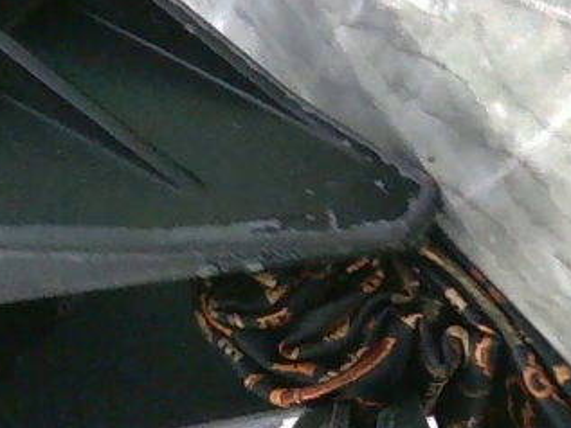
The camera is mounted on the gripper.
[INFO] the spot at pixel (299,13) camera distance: 0.145 m
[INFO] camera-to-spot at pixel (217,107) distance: 0.130 m
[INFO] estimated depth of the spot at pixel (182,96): 0.131 m
